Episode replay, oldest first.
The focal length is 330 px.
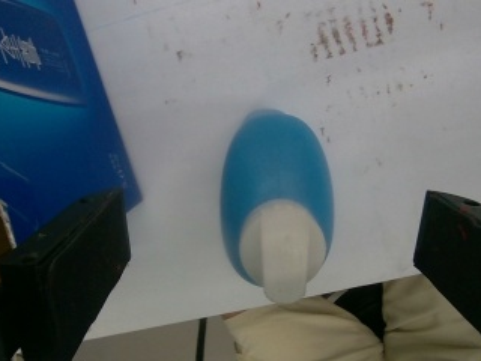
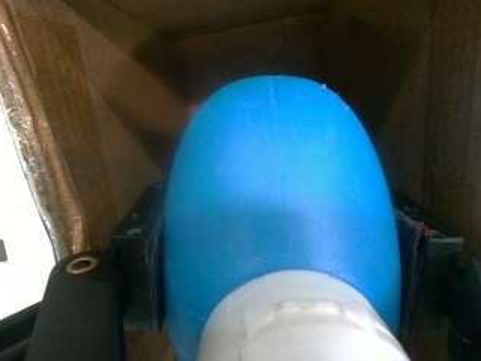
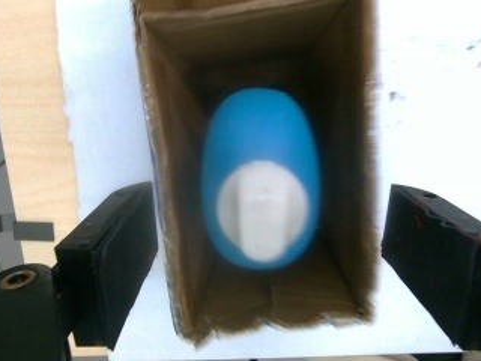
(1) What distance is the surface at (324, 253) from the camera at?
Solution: 20 centimetres
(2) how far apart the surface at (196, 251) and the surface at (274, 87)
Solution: 18 centimetres
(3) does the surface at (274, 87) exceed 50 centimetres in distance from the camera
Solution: No
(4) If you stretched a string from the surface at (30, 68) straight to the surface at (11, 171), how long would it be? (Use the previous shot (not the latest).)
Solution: 25 centimetres
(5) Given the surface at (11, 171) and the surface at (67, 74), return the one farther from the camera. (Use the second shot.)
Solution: The surface at (11, 171)
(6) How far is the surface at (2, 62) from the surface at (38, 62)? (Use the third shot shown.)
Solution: 4 centimetres
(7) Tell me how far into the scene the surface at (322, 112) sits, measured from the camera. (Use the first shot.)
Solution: 31 centimetres
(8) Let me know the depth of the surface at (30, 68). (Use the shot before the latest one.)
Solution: 7 centimetres
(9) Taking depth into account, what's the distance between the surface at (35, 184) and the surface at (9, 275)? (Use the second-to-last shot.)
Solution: 29 centimetres
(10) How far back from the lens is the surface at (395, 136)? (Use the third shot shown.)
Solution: 30 centimetres
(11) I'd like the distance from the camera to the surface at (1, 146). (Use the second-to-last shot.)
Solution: 26 centimetres
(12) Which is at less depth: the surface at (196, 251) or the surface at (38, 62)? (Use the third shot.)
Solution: The surface at (196, 251)
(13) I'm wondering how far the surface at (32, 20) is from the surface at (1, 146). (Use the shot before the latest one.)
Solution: 24 centimetres
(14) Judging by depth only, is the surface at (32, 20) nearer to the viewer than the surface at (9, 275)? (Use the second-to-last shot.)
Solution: Yes
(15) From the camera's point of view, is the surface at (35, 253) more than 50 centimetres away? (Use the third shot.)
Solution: No
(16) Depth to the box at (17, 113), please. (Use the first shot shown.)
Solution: 17 centimetres
